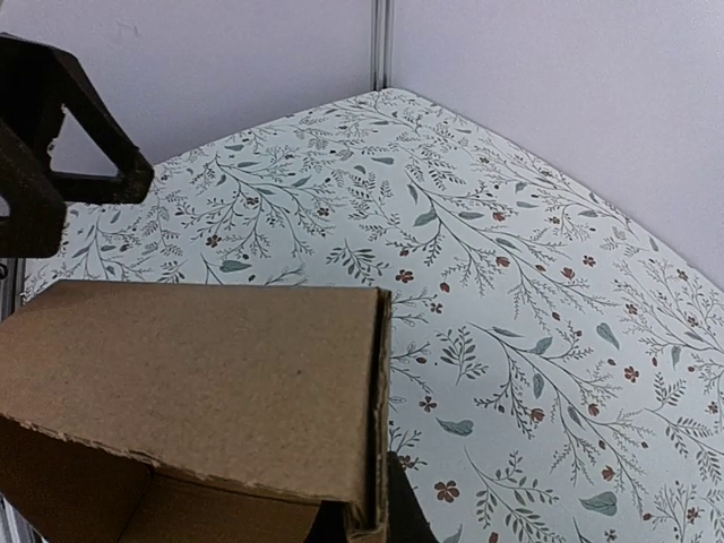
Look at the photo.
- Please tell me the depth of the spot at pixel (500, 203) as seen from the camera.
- 44.6cm
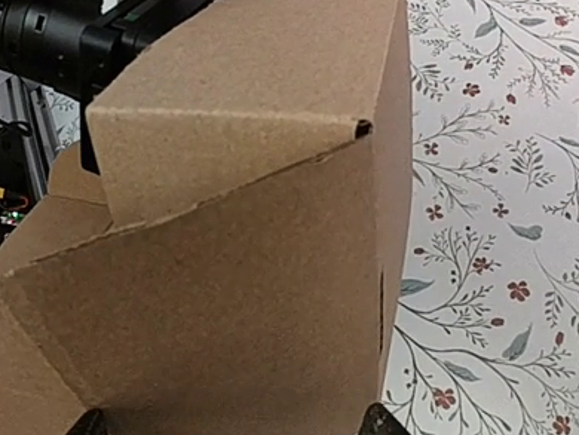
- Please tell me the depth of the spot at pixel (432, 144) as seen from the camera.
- 43.1cm
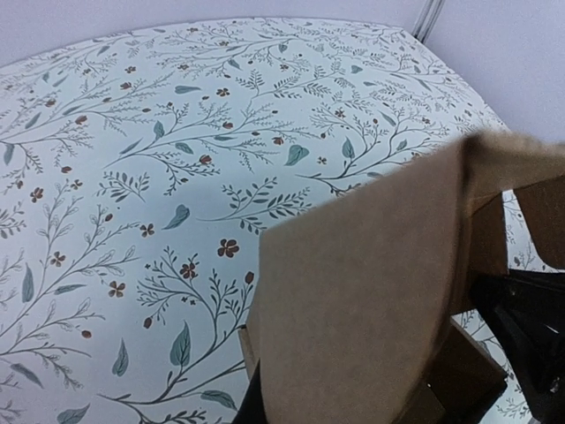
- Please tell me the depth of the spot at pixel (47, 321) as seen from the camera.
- 17.1cm
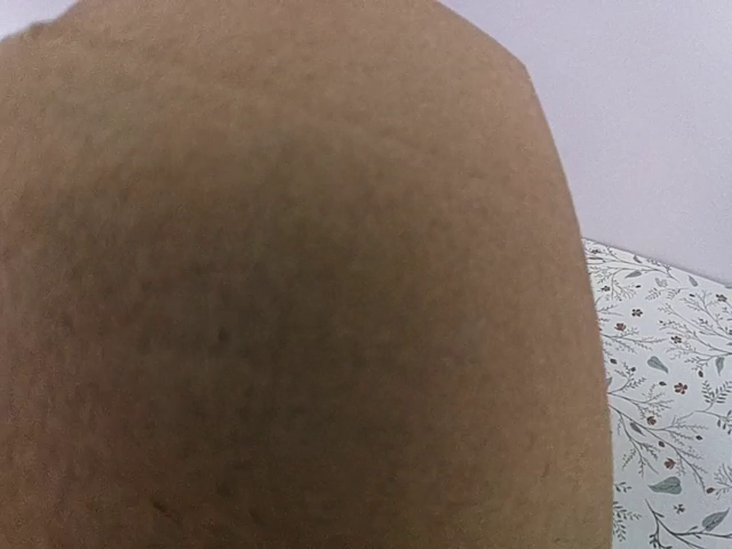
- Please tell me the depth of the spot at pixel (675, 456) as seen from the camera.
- 26.5cm
